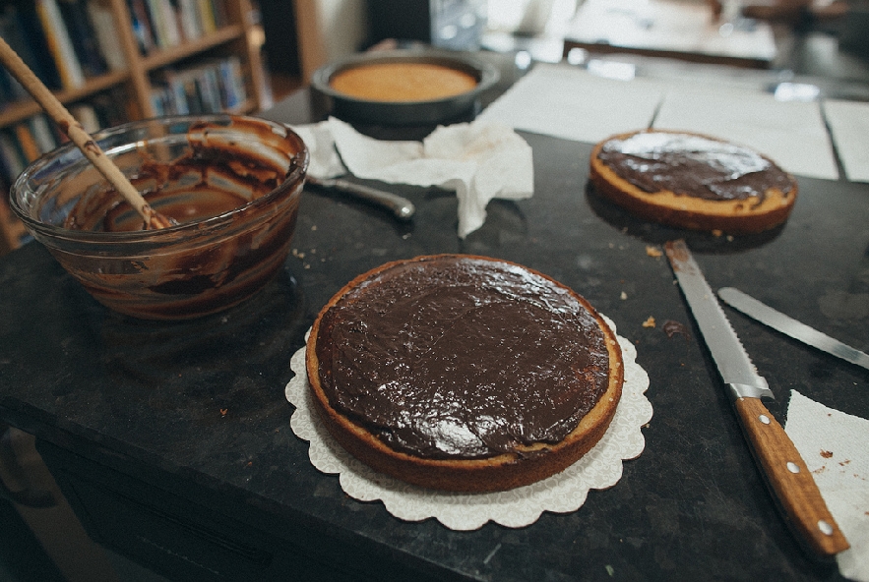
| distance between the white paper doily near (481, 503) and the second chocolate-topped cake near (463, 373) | 9.2 centimeters |
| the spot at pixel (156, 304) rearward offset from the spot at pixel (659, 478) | 8.5 centimeters |
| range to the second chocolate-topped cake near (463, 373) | 45.2 centimeters |
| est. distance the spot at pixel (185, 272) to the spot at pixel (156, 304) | 4.1 centimeters |
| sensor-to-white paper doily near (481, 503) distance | 41.0 centimeters |
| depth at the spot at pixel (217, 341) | 52.6 centimeters |
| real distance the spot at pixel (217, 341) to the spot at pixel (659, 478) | 36.2 centimeters |
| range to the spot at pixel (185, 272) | 49.6 centimeters |
